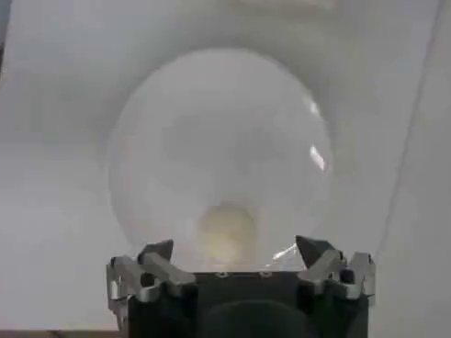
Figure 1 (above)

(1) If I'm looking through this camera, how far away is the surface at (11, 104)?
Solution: About 32.9 centimeters
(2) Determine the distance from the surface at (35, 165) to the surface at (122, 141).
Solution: About 10.3 centimeters
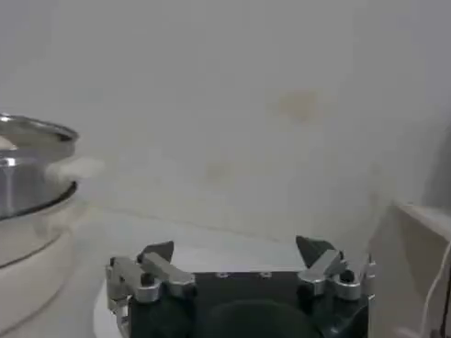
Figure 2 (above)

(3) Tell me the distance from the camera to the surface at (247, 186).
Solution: About 70.0 centimeters
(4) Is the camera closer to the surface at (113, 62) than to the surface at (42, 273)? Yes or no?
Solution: No
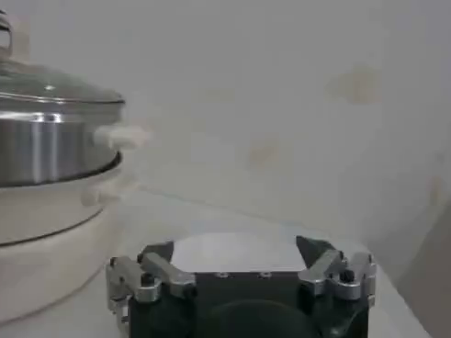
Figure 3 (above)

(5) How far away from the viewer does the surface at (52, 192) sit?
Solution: About 27.0 centimeters
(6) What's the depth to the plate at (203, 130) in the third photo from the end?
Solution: About 39.2 centimeters
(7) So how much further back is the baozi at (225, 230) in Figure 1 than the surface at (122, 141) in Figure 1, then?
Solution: About 5.9 centimeters
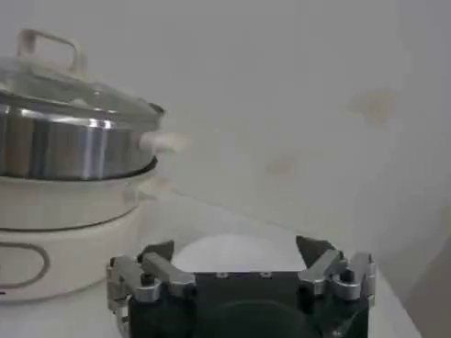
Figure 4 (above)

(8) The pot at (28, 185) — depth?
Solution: About 27.1 centimeters
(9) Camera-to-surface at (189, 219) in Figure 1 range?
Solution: About 39.8 centimeters
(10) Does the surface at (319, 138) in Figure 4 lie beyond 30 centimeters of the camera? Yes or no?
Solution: Yes
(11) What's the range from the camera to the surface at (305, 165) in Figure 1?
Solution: About 43.7 centimeters
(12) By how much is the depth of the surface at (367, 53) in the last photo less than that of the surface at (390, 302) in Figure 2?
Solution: 13.3 centimeters
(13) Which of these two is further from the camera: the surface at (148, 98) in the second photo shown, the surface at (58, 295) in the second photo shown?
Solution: The surface at (148, 98) in the second photo shown
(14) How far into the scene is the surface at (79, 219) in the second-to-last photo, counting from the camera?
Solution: About 31.3 centimeters
